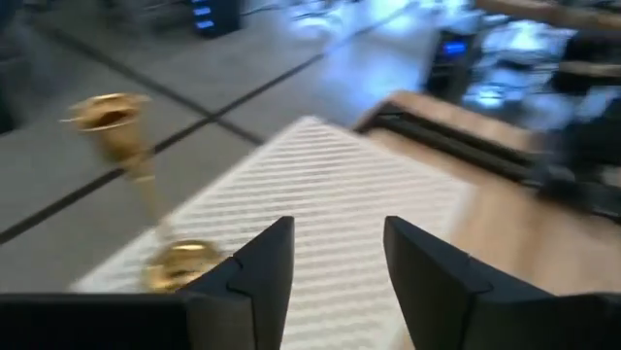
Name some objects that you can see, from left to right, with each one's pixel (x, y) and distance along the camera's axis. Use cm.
- white striped mat: [339, 188]; 35.6 cm
- black electronic device: [451, 49]; 228.9 cm
- black metal rail: [515, 165]; 61.3 cm

